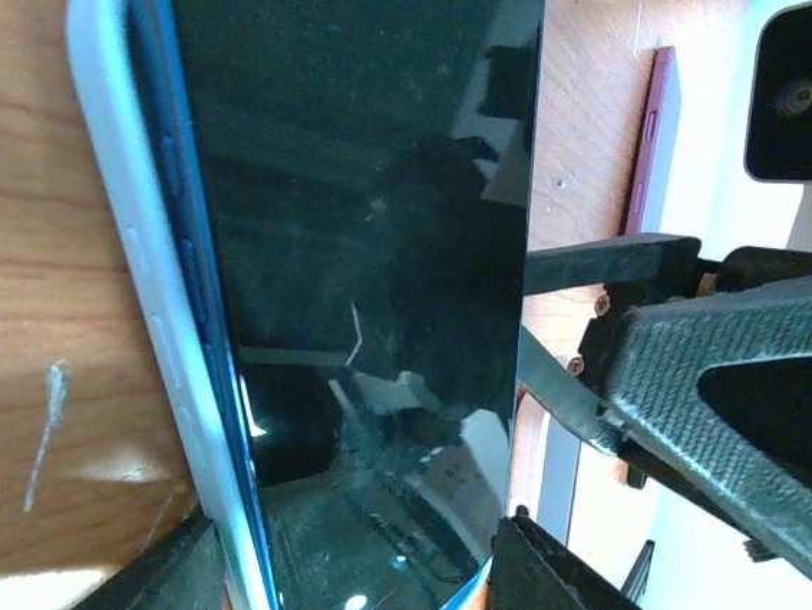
[request] What's the hand-relative offset to the phone at pixel (x=316, y=164)? No need to be exact.
[reply] left 6 mm, up 62 mm, forward 4 mm
